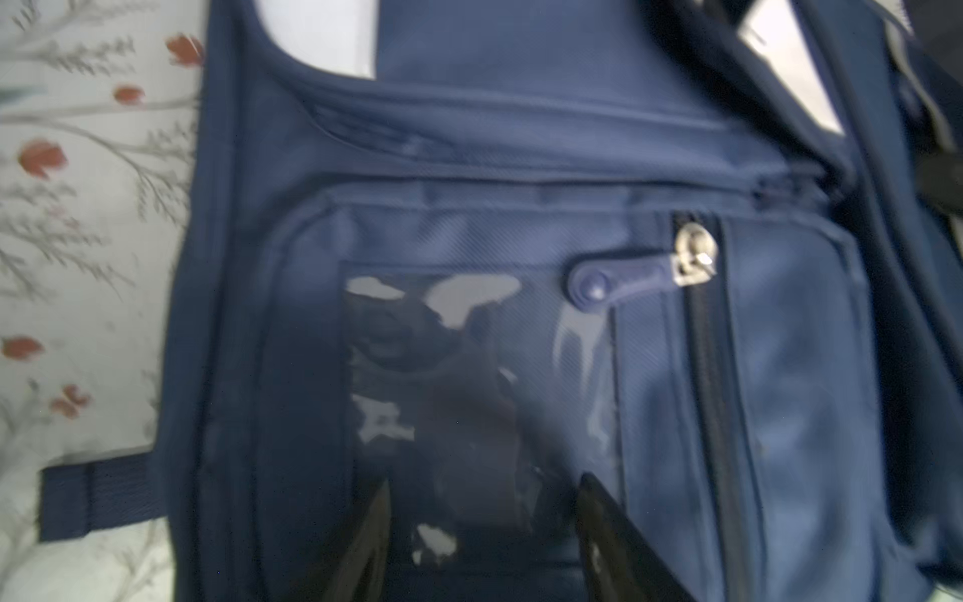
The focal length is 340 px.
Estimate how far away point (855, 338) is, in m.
0.097
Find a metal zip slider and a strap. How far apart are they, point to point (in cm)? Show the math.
Metal zip slider: at (603, 281), depth ≈ 9.0 cm
Strap: at (95, 496), depth ≈ 13.2 cm
Gap across the image ≈ 20.0 cm
Depth gap = 13.2 - 9.0 = 4.2 cm
Distance = sqrt(gap across the image^2 + depth gap^2) = sqrt(20.0^2 + 4.2^2) = 20.4 cm
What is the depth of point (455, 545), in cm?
8.9
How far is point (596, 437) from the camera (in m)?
0.091
